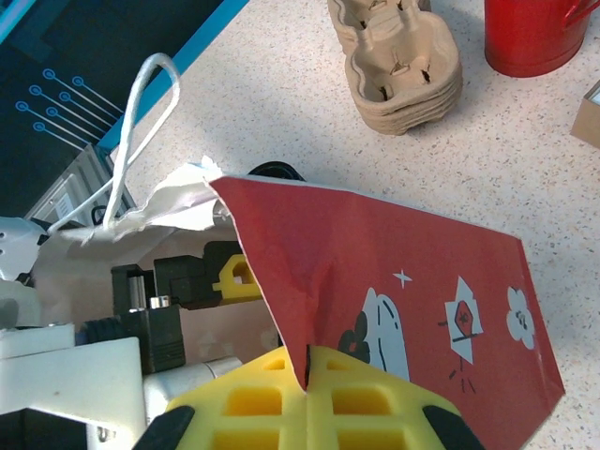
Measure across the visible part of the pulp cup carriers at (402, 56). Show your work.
Real size ≈ 10.7 cm
Edge pixels: (345, 72), (454, 43)
Size in the image = √((454 - 345)² + (72 - 43)²) = 113 px
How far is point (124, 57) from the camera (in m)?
0.664
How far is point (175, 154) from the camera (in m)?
0.598
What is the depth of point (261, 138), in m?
0.527
